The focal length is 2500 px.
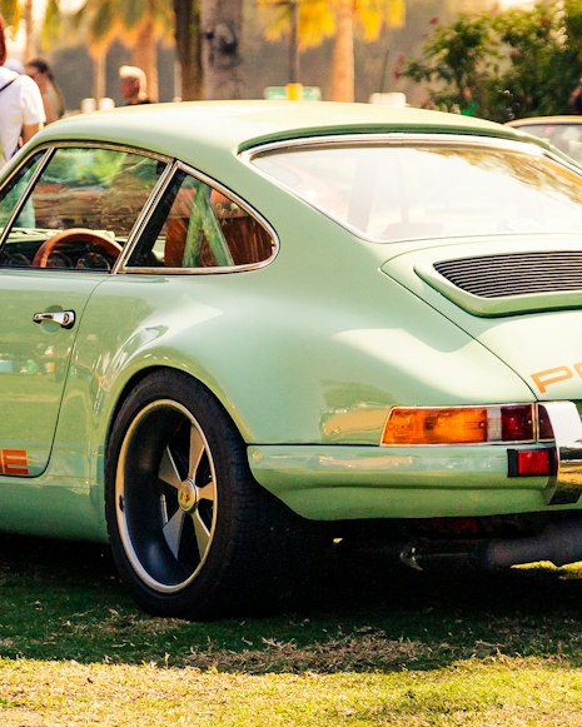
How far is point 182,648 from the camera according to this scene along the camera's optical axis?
20.9ft

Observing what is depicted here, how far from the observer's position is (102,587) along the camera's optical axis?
7496 millimetres

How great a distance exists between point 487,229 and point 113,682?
1832mm

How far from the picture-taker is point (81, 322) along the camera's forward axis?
7181 millimetres

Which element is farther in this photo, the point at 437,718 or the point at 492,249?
the point at 492,249

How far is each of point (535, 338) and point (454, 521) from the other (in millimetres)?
530

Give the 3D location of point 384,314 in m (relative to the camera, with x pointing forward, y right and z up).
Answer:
(6.47, 0.24, 0.13)

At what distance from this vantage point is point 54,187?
781cm

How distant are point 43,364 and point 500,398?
164 centimetres

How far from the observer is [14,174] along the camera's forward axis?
798 centimetres

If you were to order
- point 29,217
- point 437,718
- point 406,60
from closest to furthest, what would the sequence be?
point 437,718 < point 29,217 < point 406,60

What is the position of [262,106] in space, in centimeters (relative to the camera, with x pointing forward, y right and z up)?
(768, -9, 79)

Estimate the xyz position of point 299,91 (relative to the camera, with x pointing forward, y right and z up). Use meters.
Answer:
(29.20, 0.10, 3.19)

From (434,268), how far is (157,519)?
105cm

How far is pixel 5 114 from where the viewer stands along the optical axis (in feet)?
34.9

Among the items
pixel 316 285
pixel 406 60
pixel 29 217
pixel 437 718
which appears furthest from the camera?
pixel 406 60

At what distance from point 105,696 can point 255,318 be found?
1.25 metres

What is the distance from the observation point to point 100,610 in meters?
7.04

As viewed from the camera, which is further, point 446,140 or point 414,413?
point 446,140

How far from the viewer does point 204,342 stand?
21.7 feet

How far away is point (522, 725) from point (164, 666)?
1.08 metres

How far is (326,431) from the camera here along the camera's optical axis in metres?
6.34

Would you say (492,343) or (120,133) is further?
(120,133)
